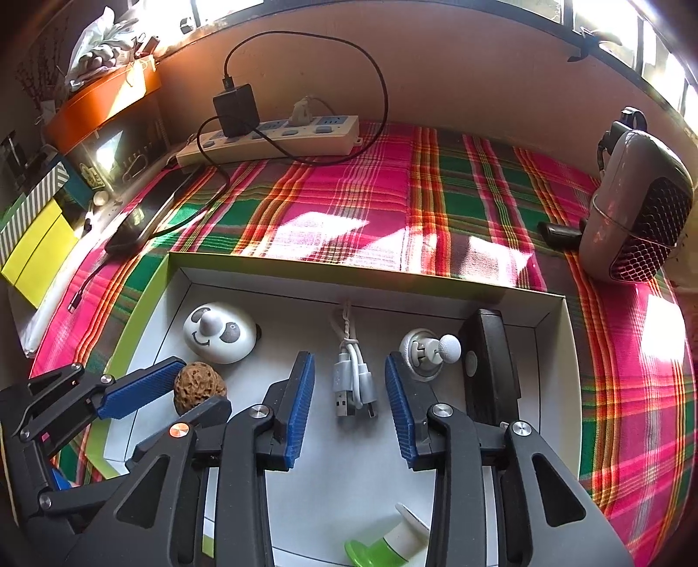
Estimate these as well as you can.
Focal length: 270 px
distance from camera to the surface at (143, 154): 33.8 cm
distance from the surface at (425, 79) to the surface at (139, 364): 42.5 cm
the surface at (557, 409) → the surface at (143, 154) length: 62.3 cm
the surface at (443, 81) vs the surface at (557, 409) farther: The surface at (443, 81)
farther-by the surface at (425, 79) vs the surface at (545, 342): 14.2 cm
